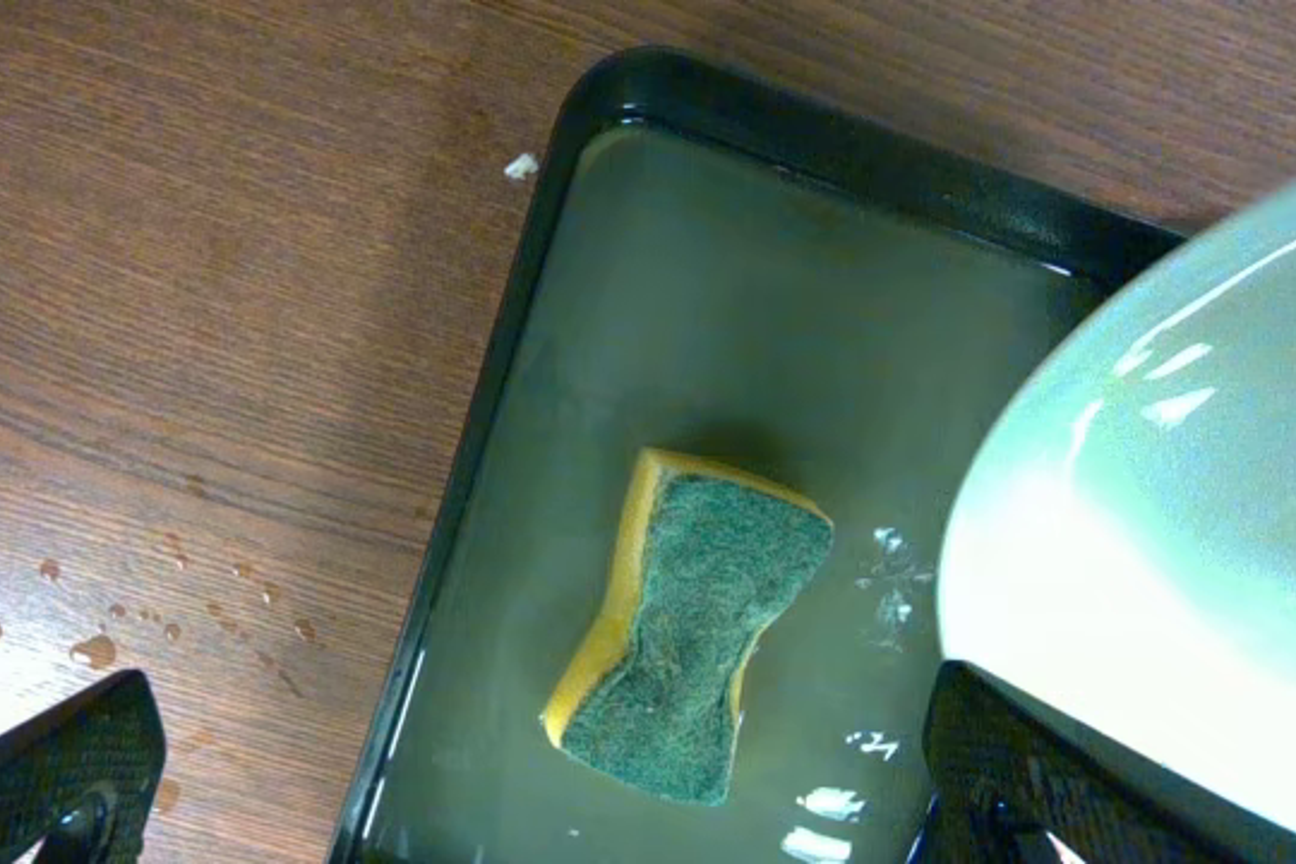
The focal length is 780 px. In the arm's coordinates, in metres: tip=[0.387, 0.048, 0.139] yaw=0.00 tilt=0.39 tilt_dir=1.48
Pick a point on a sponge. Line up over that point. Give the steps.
Sponge: pixel (721, 553)
Where the gripper would land: (529, 509)
Offset right in the image: about 0.053 m
Offset up in the image: about -0.008 m
Image right, in the arm's axes = (cos(yaw), sin(yaw)) = (cos(0.00), sin(0.00)) = (1.000, 0.000)
Image up, in the arm's axes = (-sin(yaw), cos(yaw)) = (0.000, 1.000)
Move = offset right * image right + offset up * image up = 0.053 * (1.000, 0.000) + (-0.008) * (0.000, 1.000) = (0.053, -0.008) m
New position = tip + move = (0.387, 0.048) + (0.053, -0.008) = (0.440, 0.040) m
Distance to move = sqrt(0.053^2 + (-0.008)^2) = 0.054 m
Already lined up (within 0.02 m)? 0.054 >= 0.02, so no
